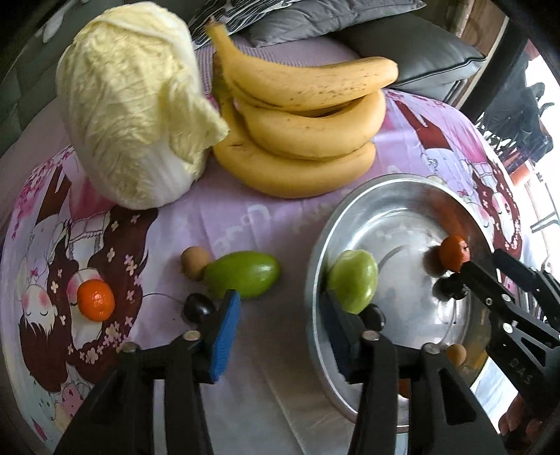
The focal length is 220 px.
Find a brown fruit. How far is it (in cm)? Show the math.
Position in the image: (195, 260)
Edges: (185, 276), (202, 247)
Size in the image = √((202 - 185)² + (276 - 247)²) = 34 px
Physical size ≈ 2.6 cm
Depth = focal length · physical size / size in the image = 220 · 2.6 / 34 = 16.8 cm
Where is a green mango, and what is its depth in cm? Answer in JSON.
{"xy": [243, 278], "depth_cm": 14.5}
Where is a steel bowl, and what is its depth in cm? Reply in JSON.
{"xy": [402, 196], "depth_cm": 18.3}
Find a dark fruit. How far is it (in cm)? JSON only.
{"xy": [198, 308], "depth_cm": 14.4}
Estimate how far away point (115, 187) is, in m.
0.125
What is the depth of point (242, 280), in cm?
14.4
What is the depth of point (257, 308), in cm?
16.2
